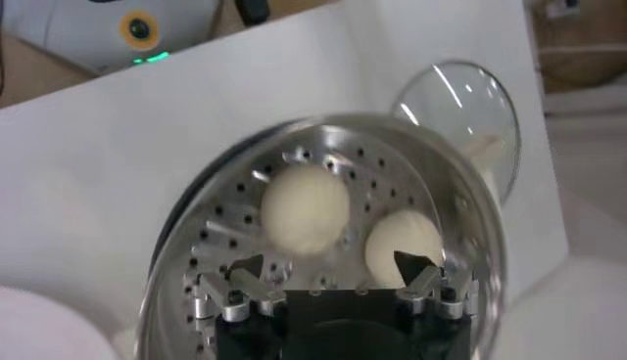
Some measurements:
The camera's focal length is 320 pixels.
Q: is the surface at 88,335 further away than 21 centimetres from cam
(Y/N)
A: Y.
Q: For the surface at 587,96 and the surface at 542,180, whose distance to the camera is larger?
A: surface at 587,96
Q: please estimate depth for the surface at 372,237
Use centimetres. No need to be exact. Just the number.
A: 30
